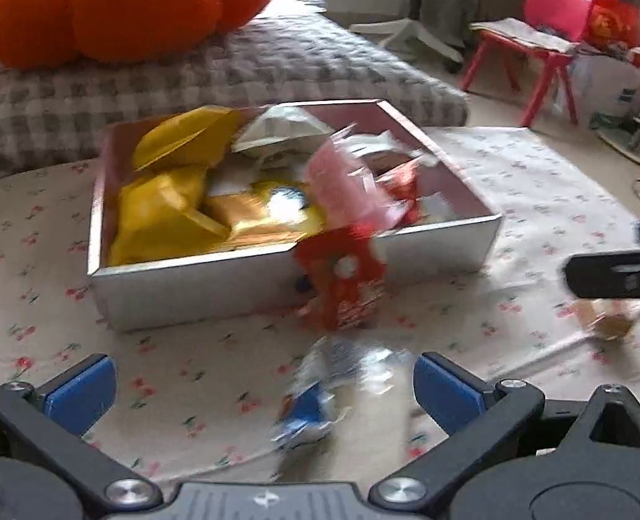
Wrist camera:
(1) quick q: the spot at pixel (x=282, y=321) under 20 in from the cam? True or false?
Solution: True.
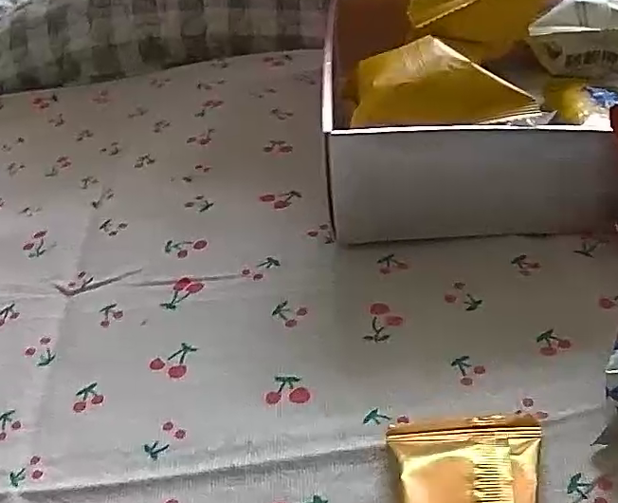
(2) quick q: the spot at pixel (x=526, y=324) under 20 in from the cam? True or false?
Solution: True.
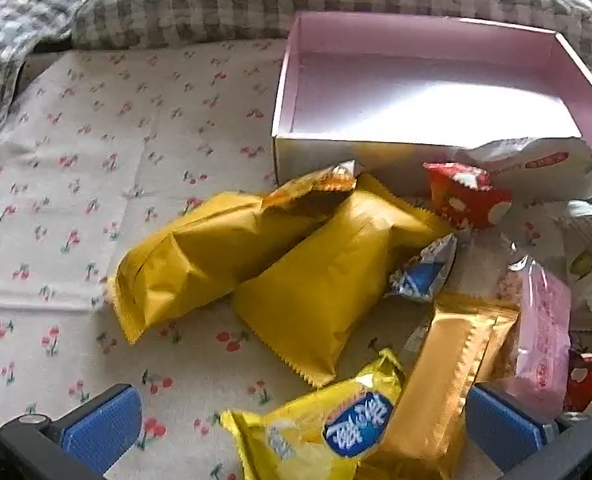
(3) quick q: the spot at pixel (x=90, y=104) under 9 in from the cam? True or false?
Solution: False.
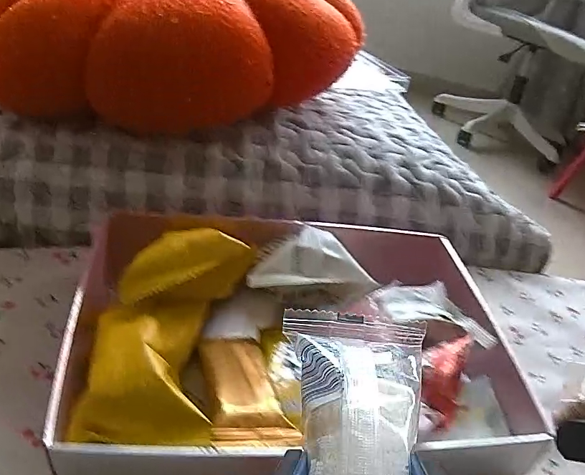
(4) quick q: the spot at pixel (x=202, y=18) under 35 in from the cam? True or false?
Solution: True.
